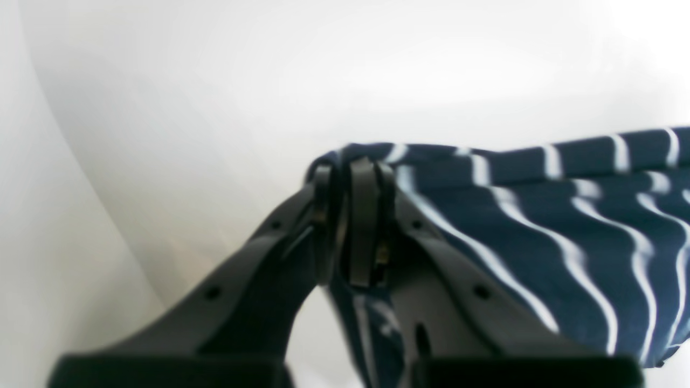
closer to camera: the surface at (200, 315) or the surface at (13, 291)? -> the surface at (200, 315)
distance from camera to the surface at (36, 26)? -> 400 millimeters
Which is nearer to the camera, would you say: the surface at (202, 332) or the surface at (15, 364)? -> the surface at (202, 332)
What depth does the camera see the surface at (30, 27) at? -> 400 millimeters
Quick one: depth of the surface at (485, 321)? -> 56 millimeters
